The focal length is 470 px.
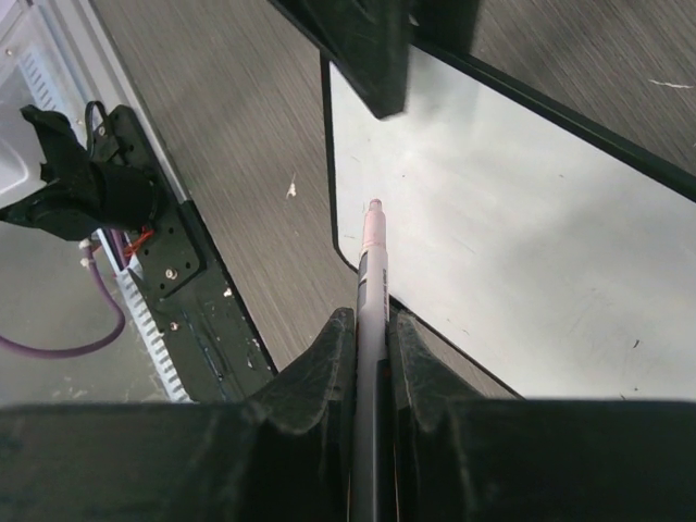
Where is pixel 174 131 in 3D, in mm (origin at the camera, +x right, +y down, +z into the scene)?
(-172, -130, 484)

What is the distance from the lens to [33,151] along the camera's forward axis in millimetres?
355

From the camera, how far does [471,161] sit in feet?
0.643

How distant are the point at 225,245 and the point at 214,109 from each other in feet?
0.427

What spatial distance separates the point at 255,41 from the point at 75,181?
0.195 metres

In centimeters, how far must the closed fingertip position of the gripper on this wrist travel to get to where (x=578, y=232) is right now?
9.5

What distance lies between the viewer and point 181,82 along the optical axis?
0.479 metres

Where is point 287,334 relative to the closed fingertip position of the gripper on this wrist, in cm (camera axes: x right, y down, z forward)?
(-6.1, 4.6, 27.7)

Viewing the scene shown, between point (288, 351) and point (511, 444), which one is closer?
point (511, 444)

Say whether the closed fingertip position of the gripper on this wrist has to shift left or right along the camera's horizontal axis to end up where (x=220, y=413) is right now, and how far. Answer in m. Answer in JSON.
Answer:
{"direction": "left", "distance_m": 0.018}

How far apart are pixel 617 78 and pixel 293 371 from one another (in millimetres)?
315

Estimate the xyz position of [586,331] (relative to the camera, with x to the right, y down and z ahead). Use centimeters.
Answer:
(11.4, 3.3, 21.5)

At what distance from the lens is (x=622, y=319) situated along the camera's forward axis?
0.195 m

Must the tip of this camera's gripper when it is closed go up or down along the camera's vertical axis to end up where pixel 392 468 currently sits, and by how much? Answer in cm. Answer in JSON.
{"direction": "down", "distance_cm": 2.1}

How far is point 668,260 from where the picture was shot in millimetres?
162

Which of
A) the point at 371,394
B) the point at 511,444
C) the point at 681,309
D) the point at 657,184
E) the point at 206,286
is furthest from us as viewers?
the point at 206,286

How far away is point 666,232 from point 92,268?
0.536 metres

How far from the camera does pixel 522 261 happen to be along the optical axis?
0.212 m

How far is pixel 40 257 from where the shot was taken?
0.583m

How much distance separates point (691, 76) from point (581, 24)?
0.259ft

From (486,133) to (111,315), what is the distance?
0.477m

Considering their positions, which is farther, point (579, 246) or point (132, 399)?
point (132, 399)

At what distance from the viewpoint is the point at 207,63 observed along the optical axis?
0.463 meters

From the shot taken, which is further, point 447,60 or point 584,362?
point 584,362

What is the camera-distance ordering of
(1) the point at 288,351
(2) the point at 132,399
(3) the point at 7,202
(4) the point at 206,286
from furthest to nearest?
(2) the point at 132,399, (4) the point at 206,286, (1) the point at 288,351, (3) the point at 7,202

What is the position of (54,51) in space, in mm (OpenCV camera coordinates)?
(-332, -238, 560)

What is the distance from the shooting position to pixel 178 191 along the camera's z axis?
0.481 meters
